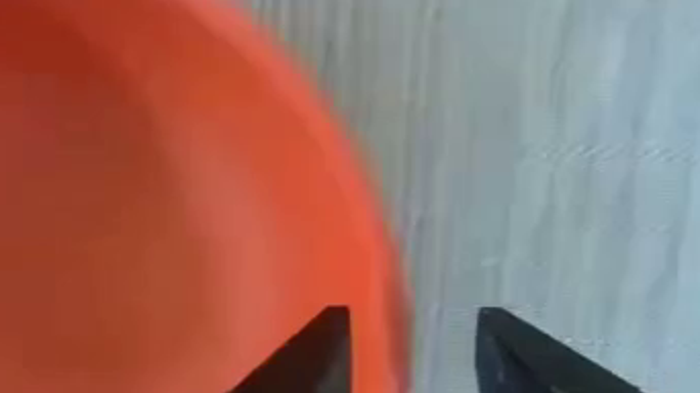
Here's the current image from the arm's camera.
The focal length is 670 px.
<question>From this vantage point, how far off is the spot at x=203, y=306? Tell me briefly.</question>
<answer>6.7 inches, roughly.</answer>
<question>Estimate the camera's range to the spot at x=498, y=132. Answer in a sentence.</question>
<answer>The spot at x=498, y=132 sits about 6.9 inches away.</answer>
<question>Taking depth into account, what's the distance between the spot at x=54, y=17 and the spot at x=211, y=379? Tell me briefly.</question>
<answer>Looks like 3.8 inches.</answer>
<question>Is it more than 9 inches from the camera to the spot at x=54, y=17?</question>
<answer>Nope.</answer>
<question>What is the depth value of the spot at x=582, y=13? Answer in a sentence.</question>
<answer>Its depth is about 6.7 inches.</answer>
